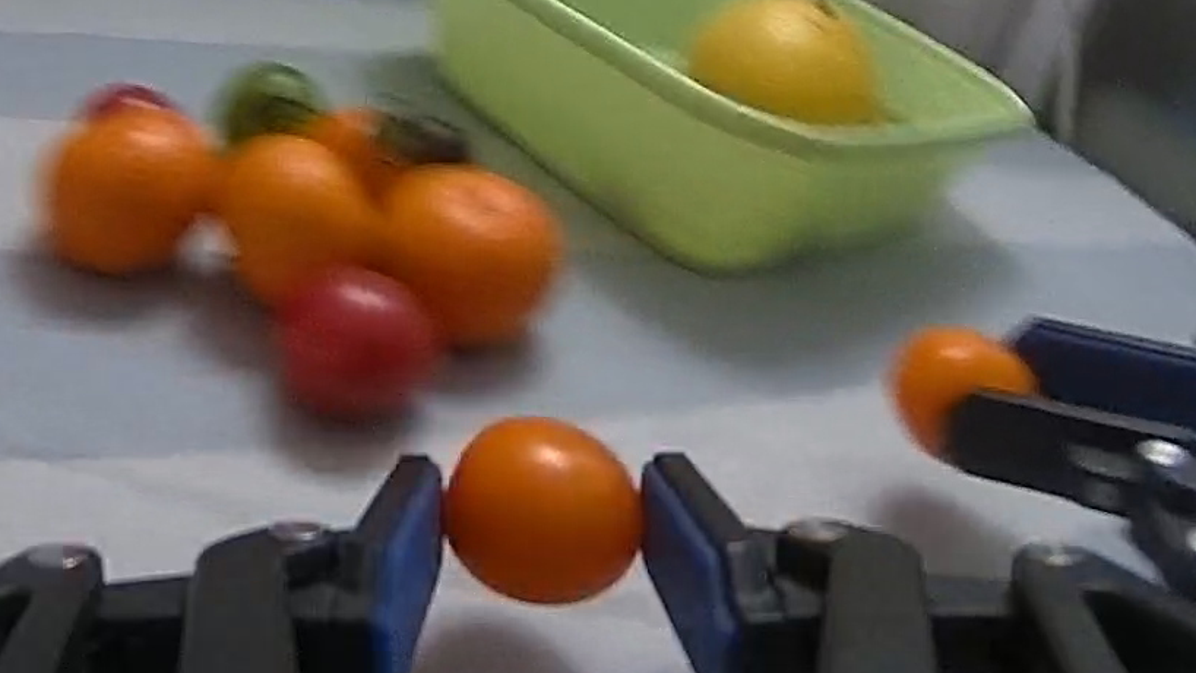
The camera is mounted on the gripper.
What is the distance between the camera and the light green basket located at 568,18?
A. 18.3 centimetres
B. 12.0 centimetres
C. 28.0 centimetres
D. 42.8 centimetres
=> C. 28.0 centimetres
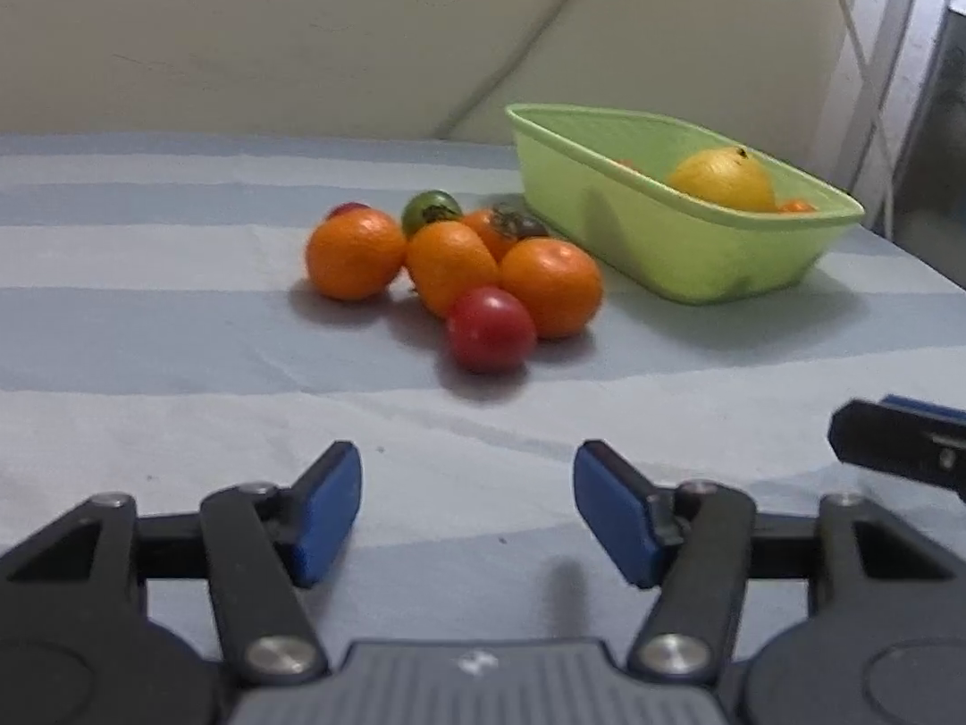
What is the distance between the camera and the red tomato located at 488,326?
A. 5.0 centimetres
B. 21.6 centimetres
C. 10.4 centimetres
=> B. 21.6 centimetres
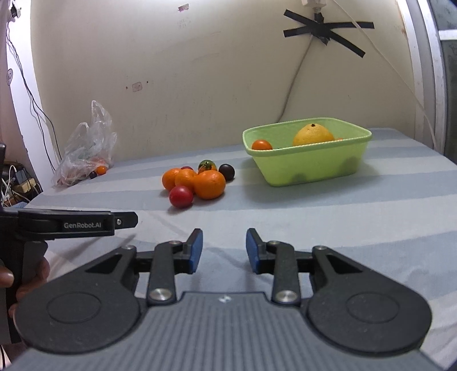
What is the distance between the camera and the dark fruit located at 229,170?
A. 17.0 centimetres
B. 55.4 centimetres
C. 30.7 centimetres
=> C. 30.7 centimetres
